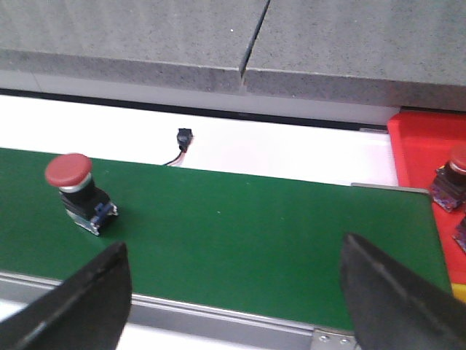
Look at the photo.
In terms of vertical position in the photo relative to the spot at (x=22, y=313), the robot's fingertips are further up.
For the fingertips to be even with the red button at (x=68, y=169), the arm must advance 17.8 cm.
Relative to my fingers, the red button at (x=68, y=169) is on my left.
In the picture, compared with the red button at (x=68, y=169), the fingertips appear lower.
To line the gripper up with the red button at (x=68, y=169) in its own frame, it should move 13.8 cm to the left and 3.6 cm down.
